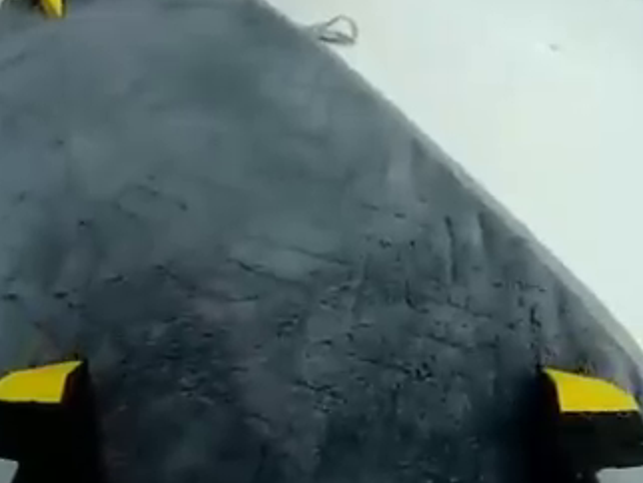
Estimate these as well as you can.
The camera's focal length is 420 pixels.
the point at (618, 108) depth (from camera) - 23.8 centimeters
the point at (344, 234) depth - 15.6 centimeters
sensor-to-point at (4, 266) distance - 13.5 centimeters
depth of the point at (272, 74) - 23.1 centimeters
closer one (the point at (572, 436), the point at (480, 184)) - The point at (572, 436)
